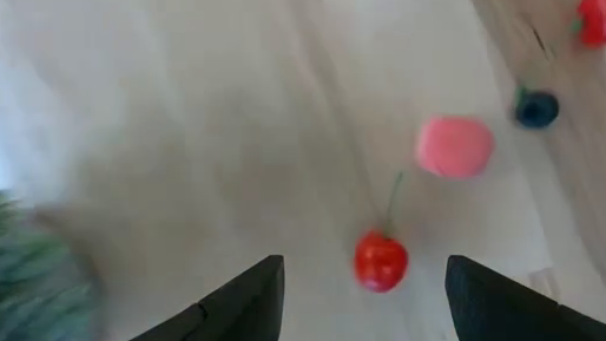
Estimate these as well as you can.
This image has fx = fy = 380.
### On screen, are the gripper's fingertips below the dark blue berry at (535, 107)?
yes

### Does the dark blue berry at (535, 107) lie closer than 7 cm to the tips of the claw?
no

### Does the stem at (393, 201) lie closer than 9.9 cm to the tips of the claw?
yes

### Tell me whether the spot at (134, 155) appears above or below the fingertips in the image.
above

